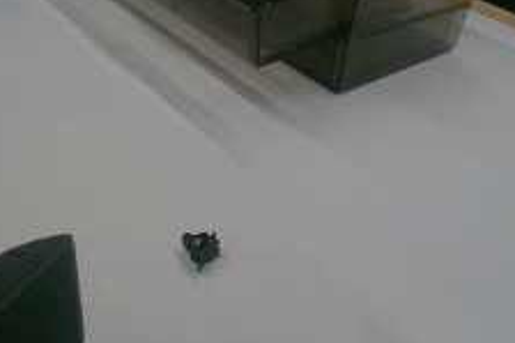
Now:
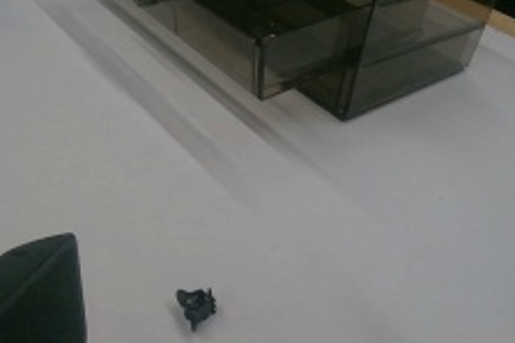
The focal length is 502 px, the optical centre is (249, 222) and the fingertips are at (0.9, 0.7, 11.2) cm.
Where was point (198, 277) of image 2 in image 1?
[202, 224]
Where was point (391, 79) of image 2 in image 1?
[382, 55]
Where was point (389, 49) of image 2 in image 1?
[379, 23]
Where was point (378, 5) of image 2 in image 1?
out of view
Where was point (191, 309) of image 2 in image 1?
[197, 250]
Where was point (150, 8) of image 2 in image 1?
out of view
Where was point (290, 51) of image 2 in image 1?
[283, 27]
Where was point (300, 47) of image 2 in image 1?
[291, 23]
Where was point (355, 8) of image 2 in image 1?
out of view
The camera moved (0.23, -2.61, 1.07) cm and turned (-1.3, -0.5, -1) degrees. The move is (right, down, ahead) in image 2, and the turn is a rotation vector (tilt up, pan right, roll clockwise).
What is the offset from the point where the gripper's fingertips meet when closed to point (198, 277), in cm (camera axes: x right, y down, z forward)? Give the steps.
In image 1: (202, 224)
Lens distortion: small
Corrected for the turn = (202, 224) rotated by (1.3, 0.5, 1) degrees = (206, 212)
Parallax in y = 212 - 277 = -65 px
Pixels from centre = 212 - 222 = -10 px
Depth = (focal length · move down - pixels from centre · move ahead) / parallax = (502 · (-2.61) - (-10) · 1.07) / (-65) = (-1310.22 - (-10.7)) / (-65) = -1299.52 / (-65) = 20.0 cm
Right of the camera = (x - centre x) · depth / focal length = (198 - 249) · 20.0 / 502 = -2.0 cm
Down from the camera = (y - centre y) · depth / focal length = (277 - 222) · 20.0 / 502 = 2.2 cm
From the fingertips = (right, down, depth) - fingertips = (-2.0, 2.2, 20.0) - (0.9, 0.7, 11.2) = (-2.9, 1.5, 8.8) cm
Between the fingers? no
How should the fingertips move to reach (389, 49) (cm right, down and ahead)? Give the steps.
In image 1: (379, 23)
Lens distortion: small
Corrected for the turn = (379, 23) rotated by (1.3, 0.5, 1) degrees = (389, 12)
Parallax in y = 12 - 49 = -37 px
Pixels from centre = 12 - 222 = -210 px
Depth = (focal length · move down - pixels from centre · move ahead) / parallax = (502 · (-2.61) - (-210) · 1.07) / (-37) = (-1310.22 - (-224.7)) / (-37) = -1085.52 / (-37) = 29.3 cm
Right of the camera = (x - centre x) · depth / focal length = (389 - 249) · 29.3 / 502 = 8.2 cm
Down from the camera = (y - centre y) · depth / focal length = (49 - 222) · 29.3 / 502 = -10.1 cm
From the fingertips = (right, down, depth) - fingertips = (8.2, -10.1, 29.3) - (0.9, 0.7, 11.2) = (7.3, -10.8, 18.1) cm
Between the fingers? no
